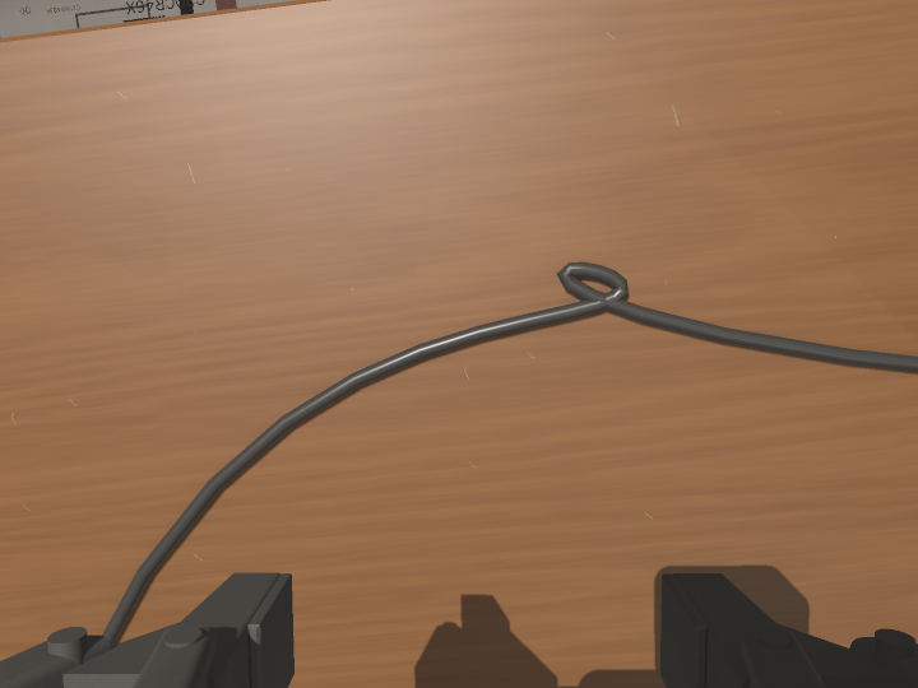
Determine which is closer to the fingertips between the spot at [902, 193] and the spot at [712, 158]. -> The spot at [712, 158]
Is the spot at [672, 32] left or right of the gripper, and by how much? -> Right: 6.1 cm
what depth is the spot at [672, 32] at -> Roughly 22.3 cm
